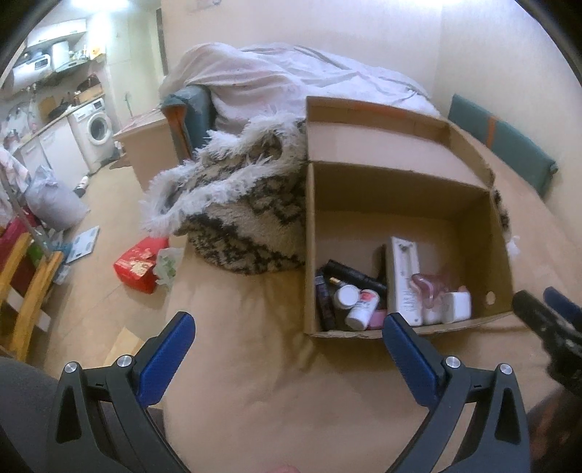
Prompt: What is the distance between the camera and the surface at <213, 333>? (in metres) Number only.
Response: 0.256

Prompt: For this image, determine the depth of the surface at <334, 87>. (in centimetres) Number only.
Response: 80.6

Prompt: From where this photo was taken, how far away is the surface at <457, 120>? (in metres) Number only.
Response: 1.028

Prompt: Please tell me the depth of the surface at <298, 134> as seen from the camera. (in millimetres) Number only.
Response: 282

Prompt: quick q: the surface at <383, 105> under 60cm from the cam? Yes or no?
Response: yes

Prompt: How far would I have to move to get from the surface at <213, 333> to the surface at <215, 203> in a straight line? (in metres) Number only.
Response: 0.172

